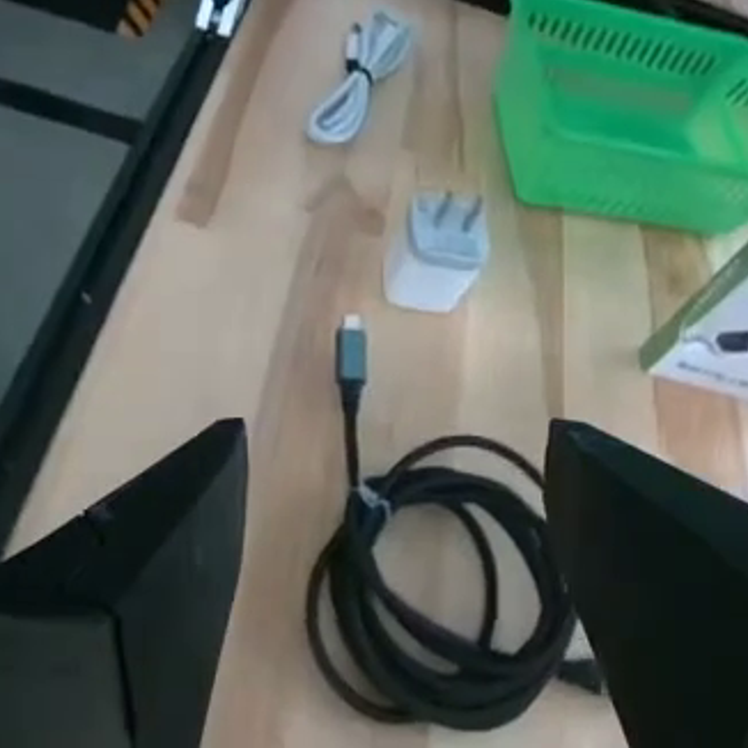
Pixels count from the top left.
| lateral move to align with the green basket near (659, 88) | right: 7 inches |
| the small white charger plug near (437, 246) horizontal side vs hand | right |
